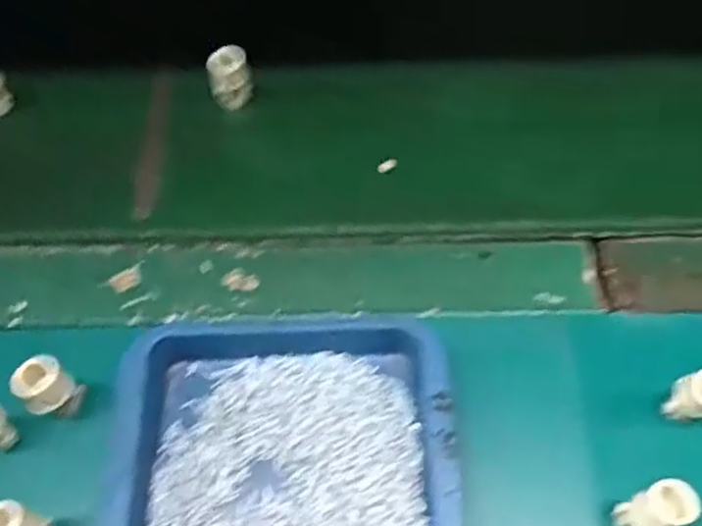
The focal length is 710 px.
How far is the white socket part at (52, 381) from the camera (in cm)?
34.7
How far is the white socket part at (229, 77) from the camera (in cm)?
46.6
